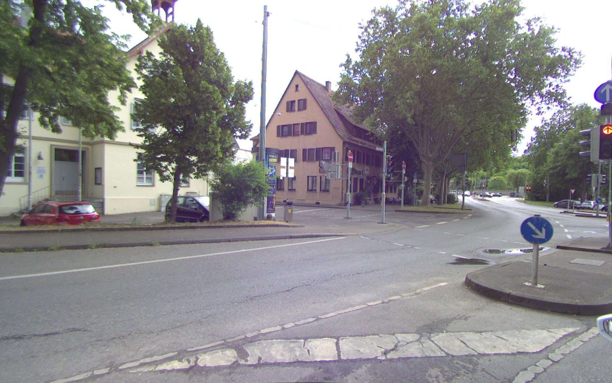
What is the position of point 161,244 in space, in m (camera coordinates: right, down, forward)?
(-3.75, 1.24, 8.03)

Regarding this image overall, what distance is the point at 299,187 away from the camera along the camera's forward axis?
115 feet

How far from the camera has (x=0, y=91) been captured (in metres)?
10.9

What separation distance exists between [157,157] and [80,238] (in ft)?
13.2

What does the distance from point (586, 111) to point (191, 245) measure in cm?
7482

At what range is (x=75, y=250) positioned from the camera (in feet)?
23.2

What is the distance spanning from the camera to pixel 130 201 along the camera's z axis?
70.6ft

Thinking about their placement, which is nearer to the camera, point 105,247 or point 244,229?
point 105,247

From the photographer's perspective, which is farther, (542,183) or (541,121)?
(542,183)

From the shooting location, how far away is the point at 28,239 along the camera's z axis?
24.0ft

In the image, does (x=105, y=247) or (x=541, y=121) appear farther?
(x=541, y=121)

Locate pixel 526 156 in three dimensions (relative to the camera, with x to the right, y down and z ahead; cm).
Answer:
(5183, -860, 7460)

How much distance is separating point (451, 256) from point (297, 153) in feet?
93.4

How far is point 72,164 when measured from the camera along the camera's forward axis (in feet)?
71.4

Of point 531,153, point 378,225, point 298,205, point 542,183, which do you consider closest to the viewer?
point 378,225

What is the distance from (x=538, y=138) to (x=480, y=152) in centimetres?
4673

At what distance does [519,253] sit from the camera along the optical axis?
8158mm

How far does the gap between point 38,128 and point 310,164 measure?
22.6 m

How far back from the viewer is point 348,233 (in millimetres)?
10989

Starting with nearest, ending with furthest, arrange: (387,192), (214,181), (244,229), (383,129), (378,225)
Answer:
1. (244,229)
2. (214,181)
3. (378,225)
4. (383,129)
5. (387,192)

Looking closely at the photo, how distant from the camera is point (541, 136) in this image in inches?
2890

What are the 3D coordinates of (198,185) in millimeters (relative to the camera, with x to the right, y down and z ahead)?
(-8887, -610, 25460)

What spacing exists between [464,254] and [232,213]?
795 centimetres
